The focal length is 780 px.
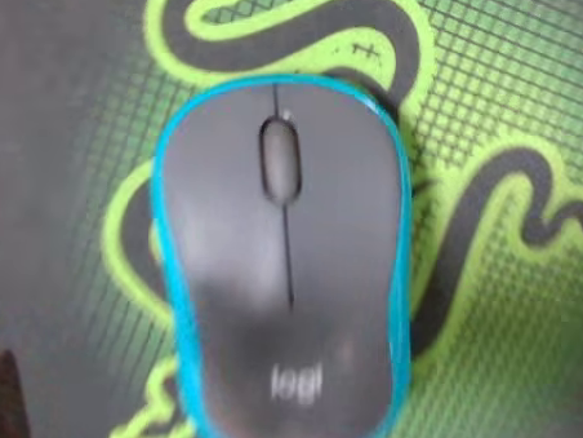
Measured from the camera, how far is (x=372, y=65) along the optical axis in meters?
0.184

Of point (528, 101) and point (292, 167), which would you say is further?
point (528, 101)

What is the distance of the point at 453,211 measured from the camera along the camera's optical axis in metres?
0.193

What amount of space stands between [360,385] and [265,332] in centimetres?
2.5

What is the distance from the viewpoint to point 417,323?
20.1 centimetres

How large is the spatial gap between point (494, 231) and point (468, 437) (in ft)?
0.185

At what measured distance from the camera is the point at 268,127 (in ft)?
0.545

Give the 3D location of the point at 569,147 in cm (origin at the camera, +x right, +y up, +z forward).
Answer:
(6.8, 1.7, 19.0)

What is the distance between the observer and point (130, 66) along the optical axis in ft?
0.600

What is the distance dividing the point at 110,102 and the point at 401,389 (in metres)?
0.095

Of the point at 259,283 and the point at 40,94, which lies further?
the point at 40,94

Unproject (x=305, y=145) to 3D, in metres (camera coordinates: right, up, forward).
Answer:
(0.003, 0.016, 0.166)

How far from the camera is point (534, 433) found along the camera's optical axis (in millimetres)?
208

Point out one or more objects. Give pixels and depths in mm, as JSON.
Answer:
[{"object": "mouse", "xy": [284, 268], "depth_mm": 163}]

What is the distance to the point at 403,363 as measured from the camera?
177 millimetres

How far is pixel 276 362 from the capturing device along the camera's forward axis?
16.5 centimetres

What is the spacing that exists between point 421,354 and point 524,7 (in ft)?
0.295

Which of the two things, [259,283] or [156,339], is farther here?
[156,339]
